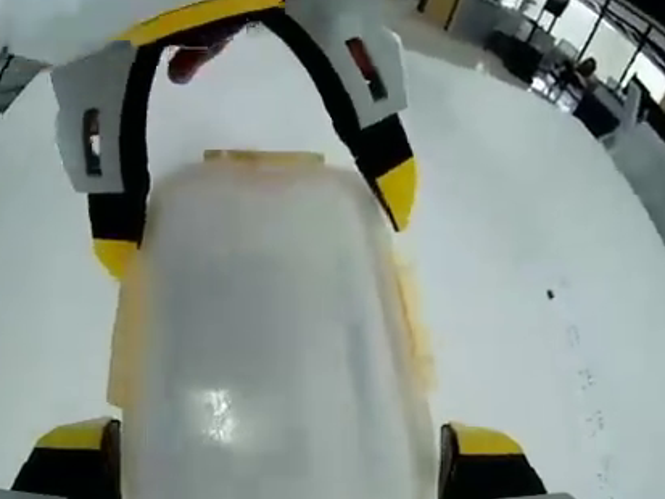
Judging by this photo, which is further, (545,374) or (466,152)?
(466,152)

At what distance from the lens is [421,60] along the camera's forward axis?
1.828ft

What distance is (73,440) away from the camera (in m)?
0.06

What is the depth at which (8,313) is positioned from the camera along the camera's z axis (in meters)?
0.15

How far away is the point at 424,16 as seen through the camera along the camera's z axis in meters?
3.89

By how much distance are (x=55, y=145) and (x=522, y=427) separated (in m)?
0.47

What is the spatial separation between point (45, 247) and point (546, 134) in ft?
2.45

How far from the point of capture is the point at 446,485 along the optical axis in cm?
7.6

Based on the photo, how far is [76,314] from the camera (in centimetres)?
16.3

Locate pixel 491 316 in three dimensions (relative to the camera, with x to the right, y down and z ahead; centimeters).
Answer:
(12.5, 4.8, 24.1)

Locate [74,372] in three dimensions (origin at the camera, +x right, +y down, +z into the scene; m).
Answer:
(-0.144, 0.069, 0.144)

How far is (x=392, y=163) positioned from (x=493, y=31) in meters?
5.02

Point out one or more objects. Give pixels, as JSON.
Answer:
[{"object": "white table", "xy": [582, 417]}, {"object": "container", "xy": [268, 369]}]

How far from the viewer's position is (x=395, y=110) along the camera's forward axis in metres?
0.12

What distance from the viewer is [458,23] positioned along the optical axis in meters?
3.63

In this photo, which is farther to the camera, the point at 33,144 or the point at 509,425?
the point at 33,144

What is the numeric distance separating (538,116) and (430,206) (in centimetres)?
52.2
